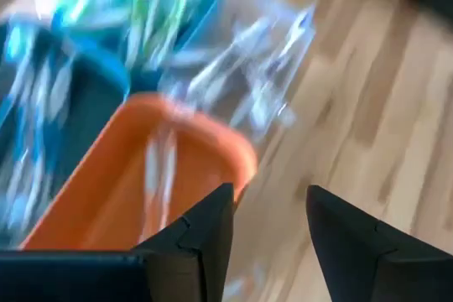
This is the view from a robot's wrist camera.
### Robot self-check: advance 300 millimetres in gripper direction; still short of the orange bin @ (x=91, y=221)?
No

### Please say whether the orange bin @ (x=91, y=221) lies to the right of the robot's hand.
No

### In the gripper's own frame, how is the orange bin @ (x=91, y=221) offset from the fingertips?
Left 172 millimetres, down 108 millimetres, forward 144 millimetres

